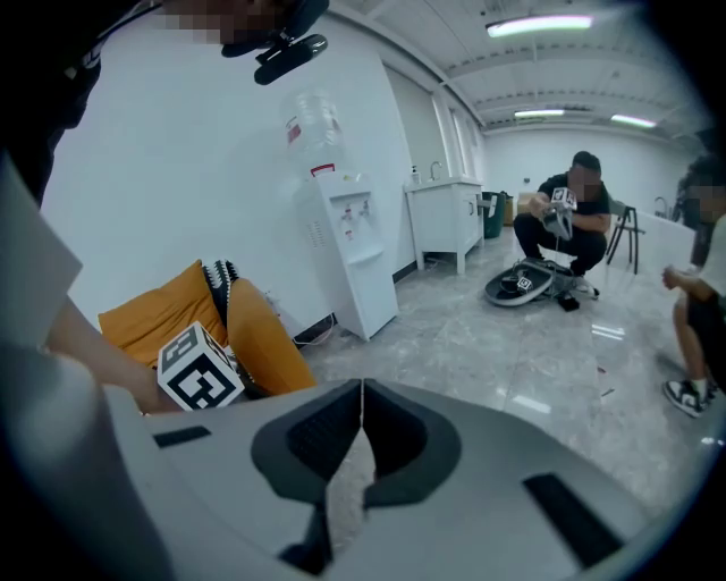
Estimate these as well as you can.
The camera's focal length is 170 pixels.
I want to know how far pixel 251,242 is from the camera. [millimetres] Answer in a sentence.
It's 717 mm away.
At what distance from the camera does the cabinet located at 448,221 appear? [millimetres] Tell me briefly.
1261 mm, roughly.
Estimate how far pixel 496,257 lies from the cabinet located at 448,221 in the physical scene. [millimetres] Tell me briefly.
Approximately 792 mm.
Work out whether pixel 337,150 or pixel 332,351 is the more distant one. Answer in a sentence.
That's pixel 332,351.
